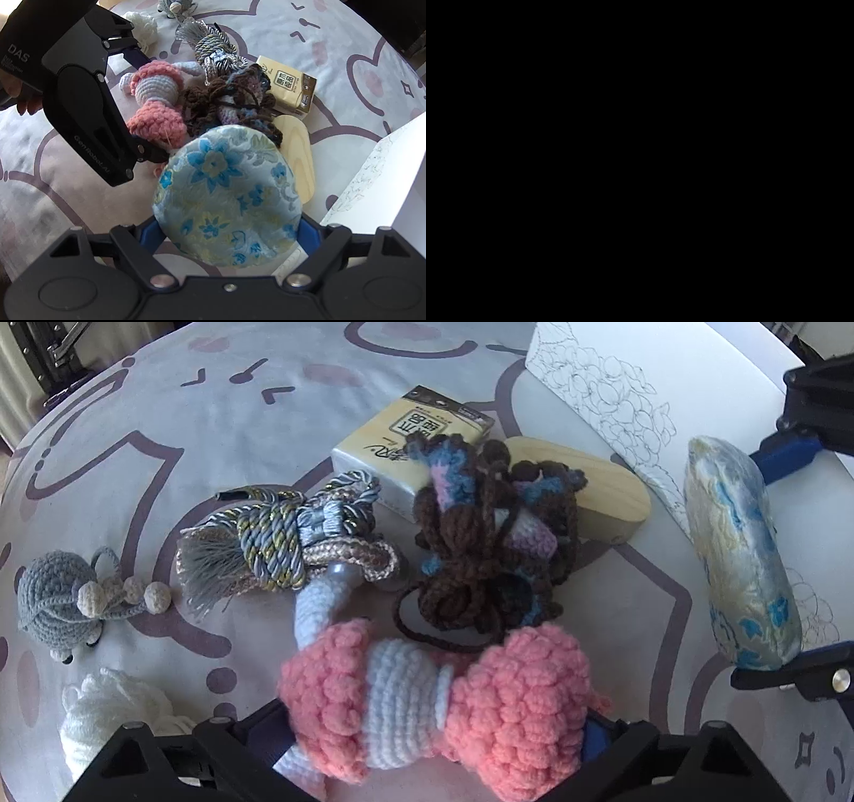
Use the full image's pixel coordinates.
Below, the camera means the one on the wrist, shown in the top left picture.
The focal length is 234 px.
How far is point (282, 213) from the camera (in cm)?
11.4
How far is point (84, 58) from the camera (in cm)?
12.8
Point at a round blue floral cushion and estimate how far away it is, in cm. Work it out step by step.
Pixel: (227, 199)
Opposite edges: (169, 238), (290, 169)
Span in pixels = sqrt((290 - 169)^2 + (238 - 169)^2) = 139 px
True span: about 7.2 cm
Depth = focal length * true span / span in pixels = 234 * 7.2 / 139 = 12.1 cm
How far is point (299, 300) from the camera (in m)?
0.048
